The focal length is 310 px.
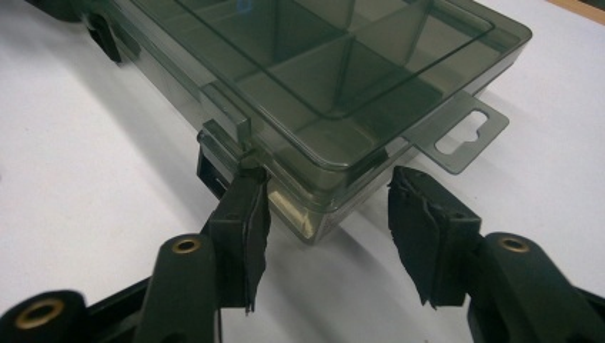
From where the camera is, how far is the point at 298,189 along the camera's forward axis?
0.270 ft

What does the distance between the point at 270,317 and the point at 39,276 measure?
78 millimetres

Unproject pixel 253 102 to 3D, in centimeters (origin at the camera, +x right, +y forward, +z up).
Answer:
(-1.4, 8.9, 2.0)

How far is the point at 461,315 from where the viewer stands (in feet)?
0.350

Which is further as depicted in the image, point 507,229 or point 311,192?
point 507,229

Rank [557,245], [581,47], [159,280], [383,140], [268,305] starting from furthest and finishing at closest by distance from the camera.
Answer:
[581,47] > [557,245] > [268,305] > [383,140] > [159,280]

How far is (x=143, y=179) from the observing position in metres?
0.127

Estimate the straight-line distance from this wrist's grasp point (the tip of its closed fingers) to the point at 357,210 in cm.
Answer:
2.3

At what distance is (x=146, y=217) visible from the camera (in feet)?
0.386

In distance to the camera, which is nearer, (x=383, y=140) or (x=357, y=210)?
(x=383, y=140)

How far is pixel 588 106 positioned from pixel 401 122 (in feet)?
0.573

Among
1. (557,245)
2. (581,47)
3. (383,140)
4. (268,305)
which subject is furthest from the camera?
(581,47)

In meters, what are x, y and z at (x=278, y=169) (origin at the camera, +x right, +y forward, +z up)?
(-0.006, 0.079, 0.001)

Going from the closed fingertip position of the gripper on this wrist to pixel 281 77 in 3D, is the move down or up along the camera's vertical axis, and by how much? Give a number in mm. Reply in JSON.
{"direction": "up", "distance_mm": 32}

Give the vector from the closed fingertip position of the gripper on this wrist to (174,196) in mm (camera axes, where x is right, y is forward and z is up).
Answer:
(-60, 12, -3)

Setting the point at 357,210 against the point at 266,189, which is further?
the point at 357,210

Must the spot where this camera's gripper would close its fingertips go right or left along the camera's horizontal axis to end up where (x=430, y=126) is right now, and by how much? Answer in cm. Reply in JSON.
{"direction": "right", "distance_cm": 3.5}

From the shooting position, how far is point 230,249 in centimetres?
6.6

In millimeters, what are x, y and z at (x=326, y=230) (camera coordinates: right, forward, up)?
(9, 113, -22)

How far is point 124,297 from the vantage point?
0.191 feet

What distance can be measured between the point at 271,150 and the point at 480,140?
76 mm

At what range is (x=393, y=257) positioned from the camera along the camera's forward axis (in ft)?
0.384

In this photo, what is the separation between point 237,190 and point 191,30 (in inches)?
2.12

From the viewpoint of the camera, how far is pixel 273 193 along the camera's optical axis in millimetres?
92

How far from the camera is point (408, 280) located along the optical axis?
4.42 inches

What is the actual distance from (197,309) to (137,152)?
106 millimetres

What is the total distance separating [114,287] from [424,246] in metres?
0.097
